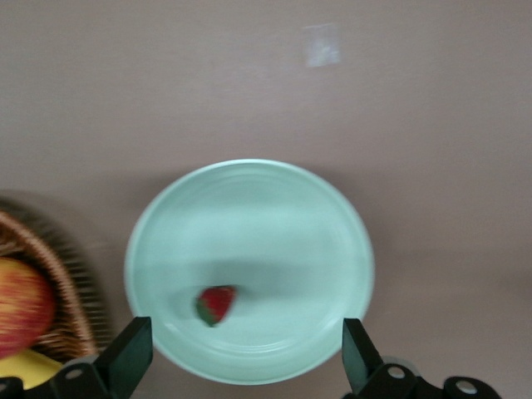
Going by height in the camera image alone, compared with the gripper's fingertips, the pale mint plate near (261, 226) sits higher.
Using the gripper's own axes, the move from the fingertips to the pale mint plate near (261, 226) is 4 mm to the right, 33 mm up and 109 mm forward.
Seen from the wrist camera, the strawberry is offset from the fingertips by 33 mm to the left.
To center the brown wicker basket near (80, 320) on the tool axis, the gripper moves 137 mm to the left and 37 mm down.
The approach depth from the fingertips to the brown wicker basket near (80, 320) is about 83 mm.
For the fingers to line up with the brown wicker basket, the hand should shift 137 mm to the left.
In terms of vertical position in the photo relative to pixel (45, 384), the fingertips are further up.
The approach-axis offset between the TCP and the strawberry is 94 mm.
